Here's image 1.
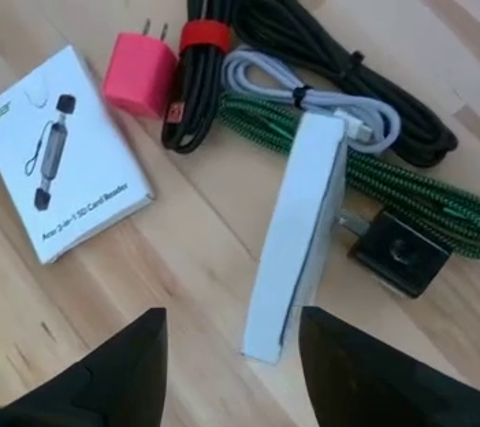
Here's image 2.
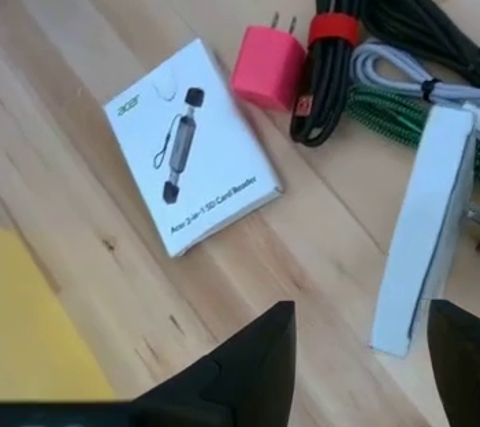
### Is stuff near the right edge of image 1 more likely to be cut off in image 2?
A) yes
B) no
A

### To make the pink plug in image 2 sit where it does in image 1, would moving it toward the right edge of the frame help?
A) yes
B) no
B

